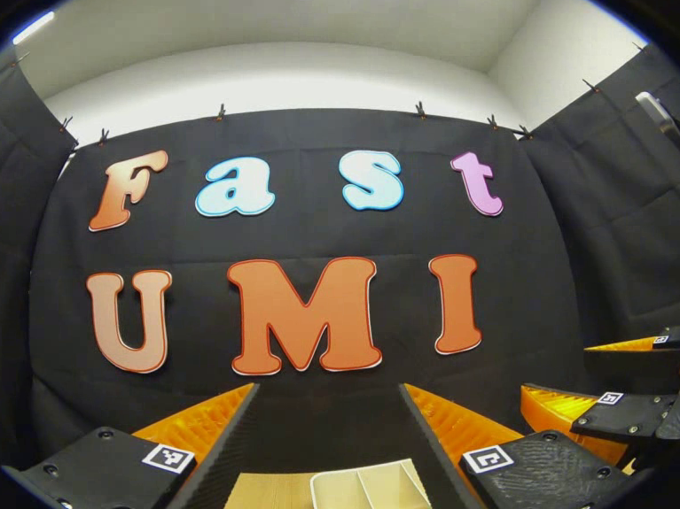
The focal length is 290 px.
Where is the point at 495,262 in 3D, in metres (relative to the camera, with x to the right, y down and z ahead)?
(0.427, 0.021, 0.697)

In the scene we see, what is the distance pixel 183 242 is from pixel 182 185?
0.193 metres

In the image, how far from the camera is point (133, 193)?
2.047ft

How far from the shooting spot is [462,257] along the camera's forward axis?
0.707m

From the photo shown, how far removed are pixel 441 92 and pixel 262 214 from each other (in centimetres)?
122.1

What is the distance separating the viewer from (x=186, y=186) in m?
0.670

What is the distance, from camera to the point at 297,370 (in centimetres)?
57.4

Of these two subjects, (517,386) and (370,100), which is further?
(370,100)

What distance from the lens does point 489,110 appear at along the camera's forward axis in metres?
1.284

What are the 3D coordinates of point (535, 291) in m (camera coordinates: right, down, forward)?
(0.550, 0.110, 0.650)

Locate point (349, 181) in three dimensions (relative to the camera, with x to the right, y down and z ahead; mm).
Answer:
(28, -223, 742)

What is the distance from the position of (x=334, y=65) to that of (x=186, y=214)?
3.436ft

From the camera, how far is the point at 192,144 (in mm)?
712

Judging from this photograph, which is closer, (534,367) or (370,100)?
(534,367)

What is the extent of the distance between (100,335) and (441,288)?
892 millimetres

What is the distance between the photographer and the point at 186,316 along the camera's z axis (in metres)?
0.583

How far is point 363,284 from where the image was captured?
2.206ft

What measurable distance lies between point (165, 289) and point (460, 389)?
31.60 inches

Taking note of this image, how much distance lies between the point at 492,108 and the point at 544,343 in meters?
1.499

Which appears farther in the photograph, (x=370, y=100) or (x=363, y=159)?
(x=370, y=100)

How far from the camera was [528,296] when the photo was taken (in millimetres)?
650
